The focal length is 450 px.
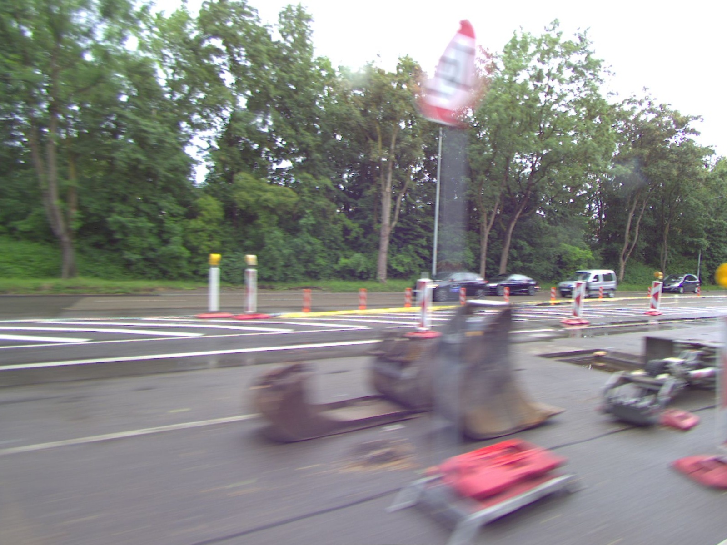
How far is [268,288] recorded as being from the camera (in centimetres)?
2298

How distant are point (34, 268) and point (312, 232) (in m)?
14.0

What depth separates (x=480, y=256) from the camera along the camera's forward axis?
102 ft

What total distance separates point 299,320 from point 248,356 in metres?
1.94

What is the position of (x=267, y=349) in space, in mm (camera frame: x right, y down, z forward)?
(-1661, 1281, 7919)

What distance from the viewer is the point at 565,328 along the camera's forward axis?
37.0 feet

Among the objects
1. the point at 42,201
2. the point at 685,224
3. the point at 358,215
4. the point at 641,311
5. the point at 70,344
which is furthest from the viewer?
the point at 685,224

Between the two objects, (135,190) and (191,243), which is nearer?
(135,190)

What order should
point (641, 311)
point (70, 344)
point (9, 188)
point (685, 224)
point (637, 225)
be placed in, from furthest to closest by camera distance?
point (685, 224) > point (637, 225) > point (9, 188) > point (641, 311) > point (70, 344)

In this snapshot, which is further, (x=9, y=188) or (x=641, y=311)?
(x=9, y=188)

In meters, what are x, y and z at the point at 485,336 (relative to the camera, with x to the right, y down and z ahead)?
(1.12, 0.56, 4.03)

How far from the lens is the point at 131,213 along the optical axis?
868 inches

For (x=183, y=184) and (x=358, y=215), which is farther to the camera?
(x=358, y=215)

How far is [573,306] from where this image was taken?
13383 millimetres

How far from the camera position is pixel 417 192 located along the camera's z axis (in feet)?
102

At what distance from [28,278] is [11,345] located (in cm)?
1375

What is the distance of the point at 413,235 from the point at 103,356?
25596 millimetres

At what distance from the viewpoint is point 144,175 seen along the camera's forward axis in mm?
24452

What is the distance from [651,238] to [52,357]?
5677 cm

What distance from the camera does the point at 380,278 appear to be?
26.8 meters

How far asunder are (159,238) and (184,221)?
5.60ft

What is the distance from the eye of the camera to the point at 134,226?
21391 mm

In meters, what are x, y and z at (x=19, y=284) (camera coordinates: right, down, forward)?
(-13.47, 0.44, 18.55)
